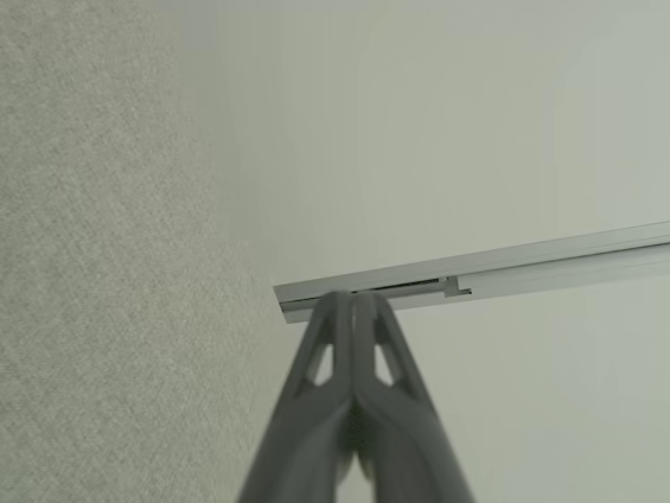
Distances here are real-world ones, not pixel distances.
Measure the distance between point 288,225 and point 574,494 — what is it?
606 millimetres

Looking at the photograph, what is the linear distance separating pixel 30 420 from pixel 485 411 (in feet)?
2.433

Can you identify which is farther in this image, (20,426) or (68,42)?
(68,42)

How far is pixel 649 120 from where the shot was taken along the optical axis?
0.640 m

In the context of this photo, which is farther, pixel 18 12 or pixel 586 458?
pixel 586 458

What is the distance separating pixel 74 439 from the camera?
0.681 feet

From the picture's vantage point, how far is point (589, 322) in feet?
2.475

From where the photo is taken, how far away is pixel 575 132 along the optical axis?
65.8 centimetres

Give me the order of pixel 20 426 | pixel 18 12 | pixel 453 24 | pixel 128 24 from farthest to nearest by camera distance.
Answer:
pixel 453 24 → pixel 128 24 → pixel 18 12 → pixel 20 426

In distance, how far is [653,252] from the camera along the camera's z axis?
0.702m

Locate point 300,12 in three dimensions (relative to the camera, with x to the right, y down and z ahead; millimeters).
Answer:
(-37, -264, 650)

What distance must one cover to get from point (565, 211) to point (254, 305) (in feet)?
1.532

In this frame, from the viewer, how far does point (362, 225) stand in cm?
74.5

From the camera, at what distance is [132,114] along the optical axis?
292 millimetres

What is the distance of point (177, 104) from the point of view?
1.126 ft

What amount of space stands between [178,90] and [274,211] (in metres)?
0.409

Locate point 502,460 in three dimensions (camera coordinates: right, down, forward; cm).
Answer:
(25.7, 32.0, 86.6)

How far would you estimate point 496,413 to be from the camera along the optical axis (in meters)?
0.835

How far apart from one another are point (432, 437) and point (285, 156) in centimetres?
66.6

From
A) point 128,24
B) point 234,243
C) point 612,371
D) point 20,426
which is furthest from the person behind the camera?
point 612,371

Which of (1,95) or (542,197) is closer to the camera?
(1,95)

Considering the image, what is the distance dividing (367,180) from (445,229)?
117 millimetres

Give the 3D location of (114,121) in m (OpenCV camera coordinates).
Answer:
(-0.101, -0.060, 0.275)
